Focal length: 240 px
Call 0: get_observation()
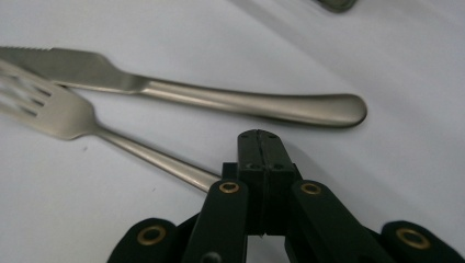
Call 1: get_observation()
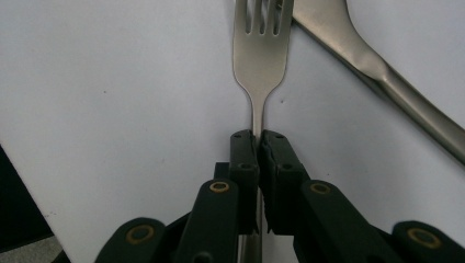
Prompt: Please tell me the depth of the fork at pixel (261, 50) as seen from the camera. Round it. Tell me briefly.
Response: About 10 centimeters from the camera.

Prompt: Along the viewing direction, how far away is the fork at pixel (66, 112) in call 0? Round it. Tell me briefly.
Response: Roughly 12 centimeters from the viewpoint.

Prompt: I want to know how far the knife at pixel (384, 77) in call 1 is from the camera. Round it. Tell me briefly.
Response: That's 10 centimeters.

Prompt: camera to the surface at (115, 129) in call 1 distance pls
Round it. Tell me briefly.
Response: Close to 11 centimeters.

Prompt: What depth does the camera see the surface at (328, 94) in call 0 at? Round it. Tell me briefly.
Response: The surface at (328, 94) in call 0 sits about 12 centimeters away.

